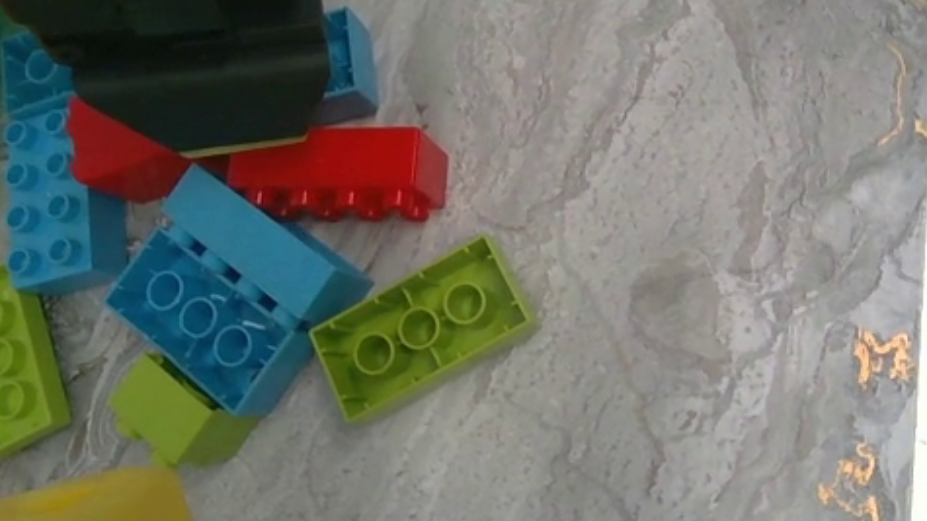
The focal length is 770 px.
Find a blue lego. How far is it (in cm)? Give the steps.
Location: (67, 229)
Edges: (61, 106), (69, 291)
Size in pixels = √((69 - 61)² + (291 - 106)²) = 185 px
True size ≈ 6.7 cm
Depth = focal length × true size / size in pixels = 770 × 6.7 / 185 = 27.9 cm
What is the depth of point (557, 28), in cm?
27.1
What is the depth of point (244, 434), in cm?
25.3
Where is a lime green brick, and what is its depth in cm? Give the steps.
Location: (162, 410)
Edges: (121, 384), (231, 455)
Size in pixels = √((231 - 121)² + (455 - 384)²) = 131 px
True size ≈ 4.1 cm
Depth = focal length × true size / size in pixels = 770 × 4.1 / 131 = 24.1 cm
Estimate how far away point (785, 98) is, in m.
0.251
